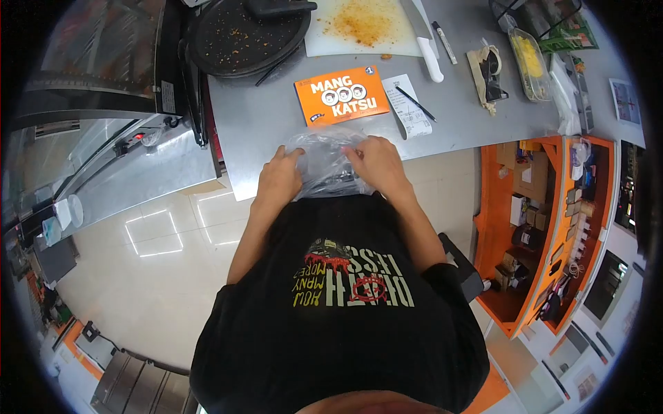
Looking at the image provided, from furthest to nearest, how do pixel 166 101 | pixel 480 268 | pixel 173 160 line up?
1. pixel 480 268
2. pixel 173 160
3. pixel 166 101

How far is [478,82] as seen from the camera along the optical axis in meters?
0.421

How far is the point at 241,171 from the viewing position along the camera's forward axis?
1.534 feet

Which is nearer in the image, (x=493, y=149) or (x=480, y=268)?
(x=493, y=149)

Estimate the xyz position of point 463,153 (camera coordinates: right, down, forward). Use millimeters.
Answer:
(1030, -405, 1355)

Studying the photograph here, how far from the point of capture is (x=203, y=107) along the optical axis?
0.407m

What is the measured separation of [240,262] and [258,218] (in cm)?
9.4

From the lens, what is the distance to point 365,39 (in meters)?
0.387

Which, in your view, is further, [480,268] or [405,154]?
[480,268]

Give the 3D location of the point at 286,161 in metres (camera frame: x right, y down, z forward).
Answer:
(-0.076, -0.079, 0.363)

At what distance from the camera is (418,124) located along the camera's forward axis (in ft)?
1.488

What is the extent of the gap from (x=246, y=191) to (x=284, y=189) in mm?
177

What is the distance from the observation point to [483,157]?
1250 mm

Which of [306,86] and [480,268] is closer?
[306,86]

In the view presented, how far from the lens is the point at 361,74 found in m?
0.373

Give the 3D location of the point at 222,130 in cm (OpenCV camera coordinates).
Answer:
(-25.5, -18.2, 43.8)

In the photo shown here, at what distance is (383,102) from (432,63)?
197 millimetres

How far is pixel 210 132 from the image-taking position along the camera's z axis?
436mm

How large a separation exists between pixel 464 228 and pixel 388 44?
166.1 centimetres

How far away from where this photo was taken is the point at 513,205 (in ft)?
4.482

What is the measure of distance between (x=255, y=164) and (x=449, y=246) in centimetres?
142.7

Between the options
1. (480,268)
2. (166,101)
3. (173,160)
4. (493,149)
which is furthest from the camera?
(480,268)

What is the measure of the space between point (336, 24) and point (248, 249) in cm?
53.8
